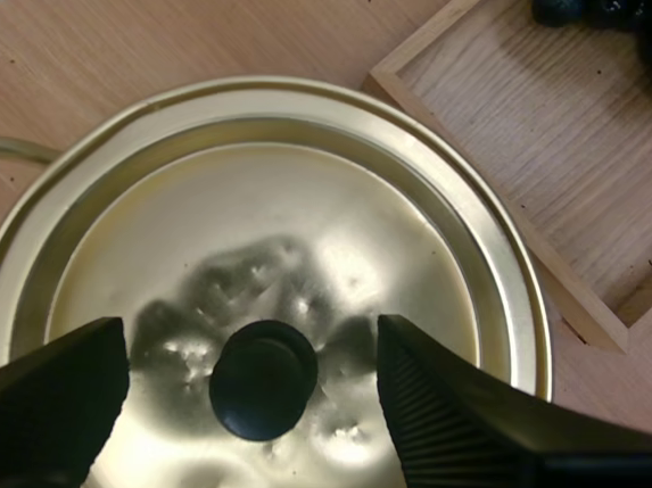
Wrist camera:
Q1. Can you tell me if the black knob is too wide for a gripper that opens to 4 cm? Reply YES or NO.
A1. NO

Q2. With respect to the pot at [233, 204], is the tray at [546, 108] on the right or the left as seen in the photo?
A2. right

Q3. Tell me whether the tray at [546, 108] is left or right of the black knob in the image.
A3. right

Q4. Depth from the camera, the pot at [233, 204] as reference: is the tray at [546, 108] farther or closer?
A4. farther

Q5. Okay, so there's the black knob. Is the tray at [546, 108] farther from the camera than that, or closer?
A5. farther

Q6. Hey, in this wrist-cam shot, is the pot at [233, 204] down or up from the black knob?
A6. up

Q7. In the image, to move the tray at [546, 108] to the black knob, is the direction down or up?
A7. down

